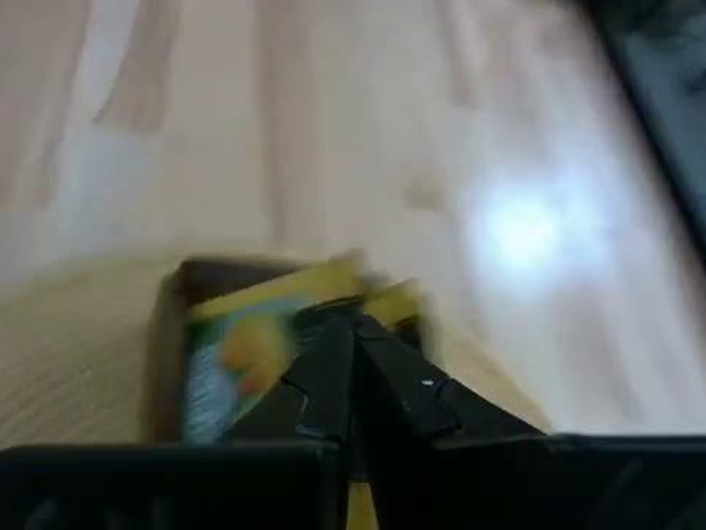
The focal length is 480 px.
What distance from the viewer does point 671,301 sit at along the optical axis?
36.6cm

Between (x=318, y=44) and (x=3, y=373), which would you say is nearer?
(x=3, y=373)

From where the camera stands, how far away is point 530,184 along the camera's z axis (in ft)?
1.149

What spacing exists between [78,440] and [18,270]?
71 millimetres

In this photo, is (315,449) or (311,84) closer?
(315,449)

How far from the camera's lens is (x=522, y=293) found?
0.985 feet

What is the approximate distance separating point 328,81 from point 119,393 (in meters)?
0.220

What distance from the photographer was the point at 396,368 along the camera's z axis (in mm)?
79

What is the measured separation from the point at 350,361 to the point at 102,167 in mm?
183

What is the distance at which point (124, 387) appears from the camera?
17.7 centimetres

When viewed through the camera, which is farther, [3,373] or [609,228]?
[609,228]

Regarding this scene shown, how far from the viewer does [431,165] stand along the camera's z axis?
0.313 meters

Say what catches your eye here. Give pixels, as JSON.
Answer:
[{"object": "yellow-green packets", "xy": [231, 346]}]

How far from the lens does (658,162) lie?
439 mm

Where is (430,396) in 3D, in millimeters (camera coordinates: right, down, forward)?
(11, 19, 69)

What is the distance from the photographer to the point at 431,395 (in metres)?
0.070

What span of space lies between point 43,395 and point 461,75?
340 mm

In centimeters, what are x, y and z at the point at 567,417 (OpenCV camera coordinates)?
(11.8, 8.5, 27.6)
